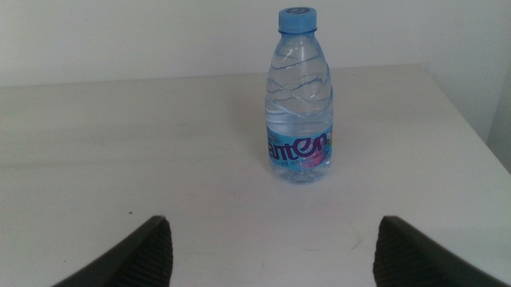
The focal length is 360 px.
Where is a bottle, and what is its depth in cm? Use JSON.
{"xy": [299, 99], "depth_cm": 31.3}
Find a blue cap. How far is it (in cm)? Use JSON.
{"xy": [297, 17], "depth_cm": 28.2}
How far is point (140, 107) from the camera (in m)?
0.55
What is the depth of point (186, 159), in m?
0.43
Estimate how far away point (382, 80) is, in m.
0.56
